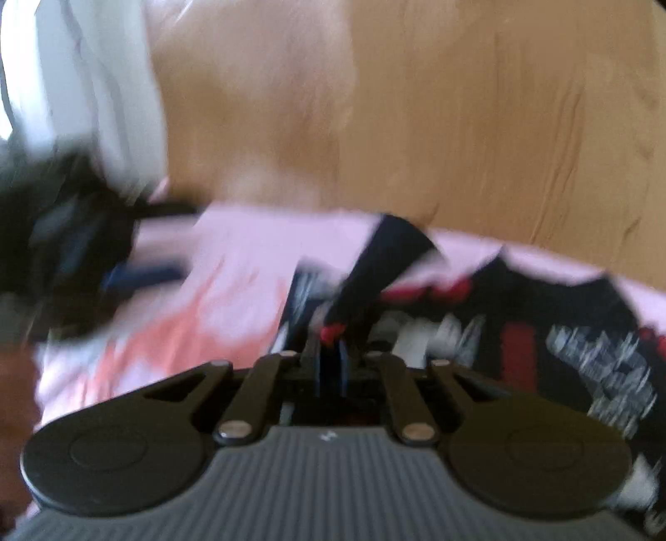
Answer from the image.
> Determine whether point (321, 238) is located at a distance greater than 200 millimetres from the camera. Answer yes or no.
Yes.
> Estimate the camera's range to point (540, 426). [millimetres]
51 millimetres.
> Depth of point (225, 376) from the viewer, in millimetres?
79 millimetres.
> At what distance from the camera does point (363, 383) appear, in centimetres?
8.6 centimetres.
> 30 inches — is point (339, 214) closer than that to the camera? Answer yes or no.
Yes.
